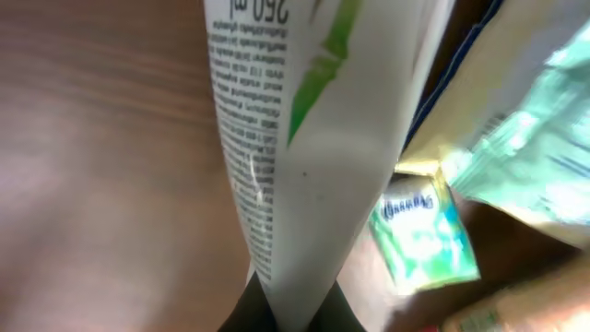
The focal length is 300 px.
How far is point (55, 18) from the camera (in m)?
0.183
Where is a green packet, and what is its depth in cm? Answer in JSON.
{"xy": [415, 222], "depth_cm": 18.0}
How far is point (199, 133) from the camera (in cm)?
20.3
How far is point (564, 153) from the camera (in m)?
0.107
